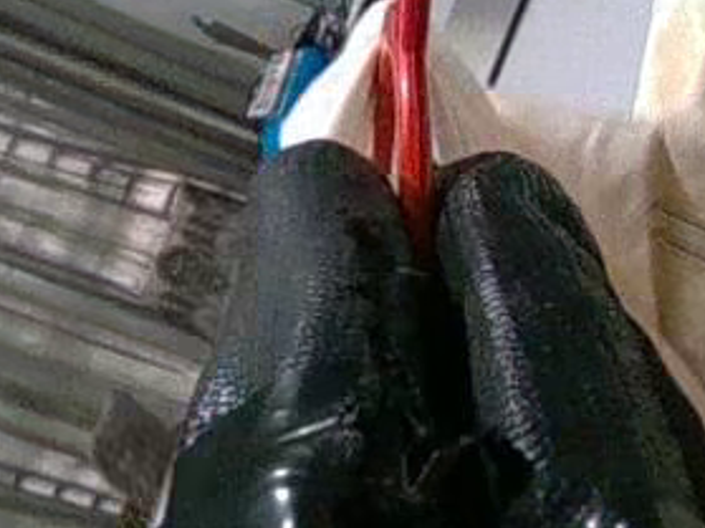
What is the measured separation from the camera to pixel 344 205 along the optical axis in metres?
0.077

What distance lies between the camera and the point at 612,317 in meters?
0.070

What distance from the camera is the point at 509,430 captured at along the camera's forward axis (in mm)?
64

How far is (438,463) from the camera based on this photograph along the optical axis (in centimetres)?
6.5

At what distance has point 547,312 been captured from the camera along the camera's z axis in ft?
0.225

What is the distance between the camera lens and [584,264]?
7.4 cm

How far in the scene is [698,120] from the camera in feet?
0.605

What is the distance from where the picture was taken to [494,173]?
8.3cm

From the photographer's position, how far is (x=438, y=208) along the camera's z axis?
0.086 metres
